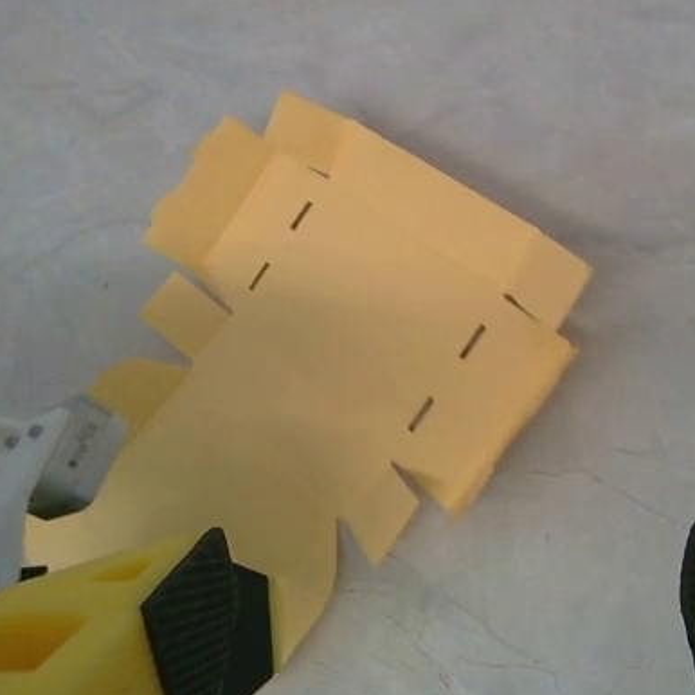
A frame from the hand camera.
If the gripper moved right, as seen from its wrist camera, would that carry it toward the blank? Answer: No
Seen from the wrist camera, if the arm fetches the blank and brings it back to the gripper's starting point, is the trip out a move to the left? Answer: Yes
